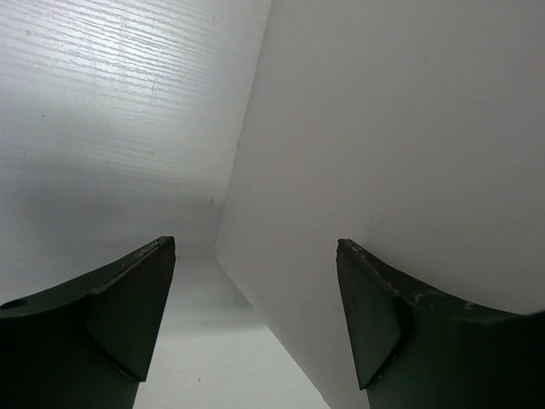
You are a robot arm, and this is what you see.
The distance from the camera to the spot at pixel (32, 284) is 9 inches.
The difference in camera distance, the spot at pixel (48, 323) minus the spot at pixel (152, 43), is -6 inches.
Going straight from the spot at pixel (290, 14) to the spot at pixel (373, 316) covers 8 inches.
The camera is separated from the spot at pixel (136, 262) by 4 inches.
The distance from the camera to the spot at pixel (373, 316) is 4 inches.
